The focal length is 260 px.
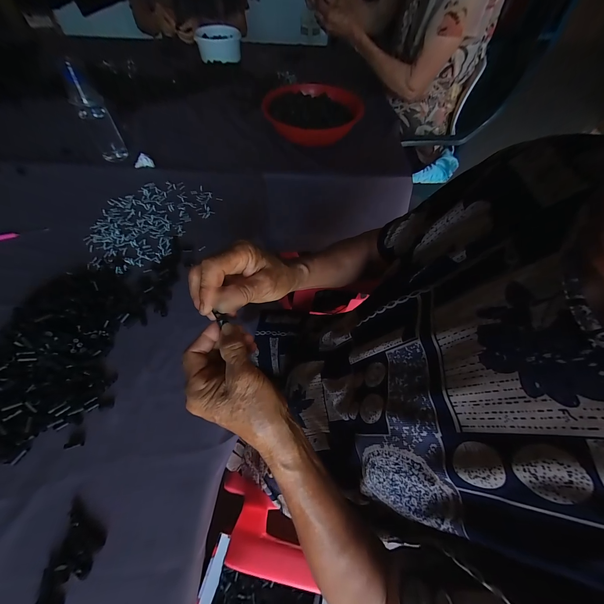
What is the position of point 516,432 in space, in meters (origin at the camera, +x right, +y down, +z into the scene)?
(0.129, 0.079, 0.159)

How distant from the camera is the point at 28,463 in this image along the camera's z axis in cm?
30.7

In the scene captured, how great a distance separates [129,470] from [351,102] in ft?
2.946

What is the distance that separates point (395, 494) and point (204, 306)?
0.758 feet

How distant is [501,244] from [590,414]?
0.409ft

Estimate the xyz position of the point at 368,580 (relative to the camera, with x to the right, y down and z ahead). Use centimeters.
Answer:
(5.4, 22.6, 21.3)

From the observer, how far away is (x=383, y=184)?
2.110 feet

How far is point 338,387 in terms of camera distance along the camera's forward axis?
0.330 m

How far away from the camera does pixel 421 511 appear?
0.210 m

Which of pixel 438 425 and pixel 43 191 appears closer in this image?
pixel 438 425

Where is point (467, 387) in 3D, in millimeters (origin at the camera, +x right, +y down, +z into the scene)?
(117, 61, 186)

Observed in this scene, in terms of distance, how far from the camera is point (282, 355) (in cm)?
51.4

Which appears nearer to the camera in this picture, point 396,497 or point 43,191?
point 396,497

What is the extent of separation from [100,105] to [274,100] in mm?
391

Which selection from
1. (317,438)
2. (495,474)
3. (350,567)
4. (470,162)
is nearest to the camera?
(495,474)

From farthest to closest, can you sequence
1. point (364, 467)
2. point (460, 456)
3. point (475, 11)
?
point (475, 11), point (364, 467), point (460, 456)

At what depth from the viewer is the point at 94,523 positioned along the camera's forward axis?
0.281 meters

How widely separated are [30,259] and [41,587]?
18.40 inches

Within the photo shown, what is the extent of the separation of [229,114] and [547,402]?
89.4cm

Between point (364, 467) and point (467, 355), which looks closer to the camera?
point (467, 355)

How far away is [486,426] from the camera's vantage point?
174mm

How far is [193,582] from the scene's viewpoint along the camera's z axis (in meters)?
0.269

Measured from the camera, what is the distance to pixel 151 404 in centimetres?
35.0
